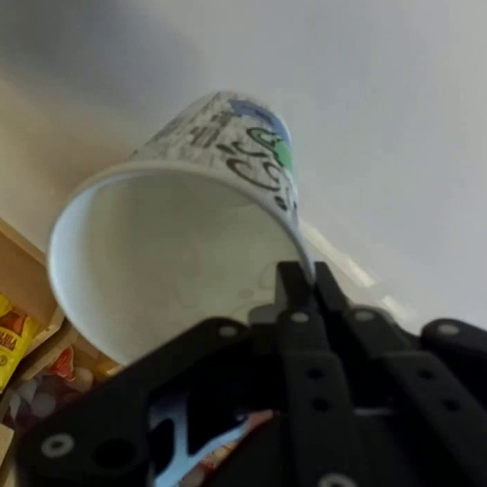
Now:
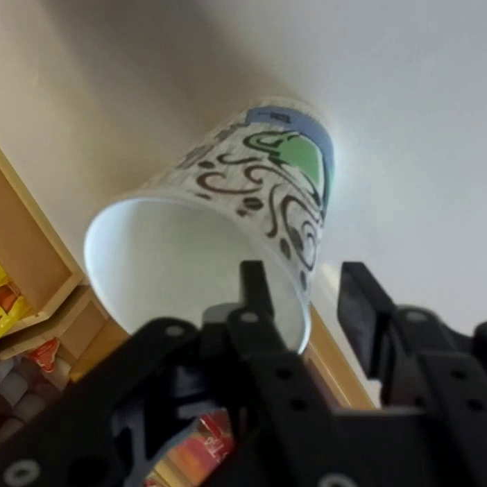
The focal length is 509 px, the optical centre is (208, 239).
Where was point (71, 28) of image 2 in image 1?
[2, 60]
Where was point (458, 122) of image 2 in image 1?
[361, 48]
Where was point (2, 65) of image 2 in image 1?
out of view
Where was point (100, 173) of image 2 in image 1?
[66, 184]
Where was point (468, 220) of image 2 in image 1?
[394, 128]
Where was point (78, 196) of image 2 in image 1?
[51, 211]
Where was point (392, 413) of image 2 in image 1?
on the gripper
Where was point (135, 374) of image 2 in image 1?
on the gripper
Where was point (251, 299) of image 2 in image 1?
on the gripper
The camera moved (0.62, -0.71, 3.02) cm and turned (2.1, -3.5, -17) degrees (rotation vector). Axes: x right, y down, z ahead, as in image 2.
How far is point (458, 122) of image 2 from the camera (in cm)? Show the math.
Same point in image 1: (361, 48)
Lens distortion: small
Corrected for the turn = (361, 48) rotated by (-2.1, 3.5, 17) degrees = (441, 123)
Shift in x = 441 − 458 = -17 px
Pixels from centre = 441 − 208 = 233 px
Depth = (focal length × move right − pixels from centre × move ahead) ÷ shift = (509 × 0.62 − 233 × 3.02) ÷ (-17) = (315.58 − 703.66) ÷ (-17) = -388.08 ÷ (-17) = 22.8 cm
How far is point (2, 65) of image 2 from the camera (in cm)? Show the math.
Same point in image 1: out of view, so can't triangulate
Depth ≈ 30.7 cm
